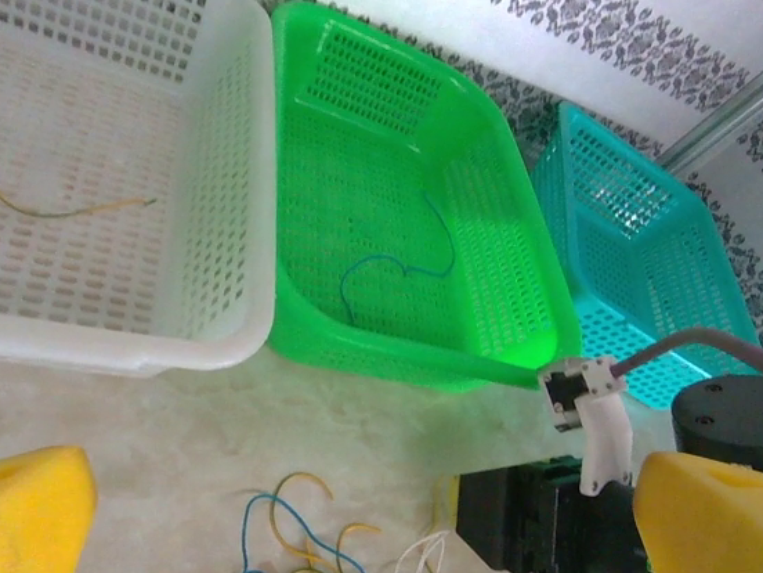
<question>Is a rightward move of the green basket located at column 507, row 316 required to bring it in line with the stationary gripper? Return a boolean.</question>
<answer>False</answer>
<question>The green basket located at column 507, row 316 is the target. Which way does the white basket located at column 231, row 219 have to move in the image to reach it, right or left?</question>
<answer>Right</answer>
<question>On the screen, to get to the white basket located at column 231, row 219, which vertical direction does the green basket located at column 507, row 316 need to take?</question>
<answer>Up</answer>
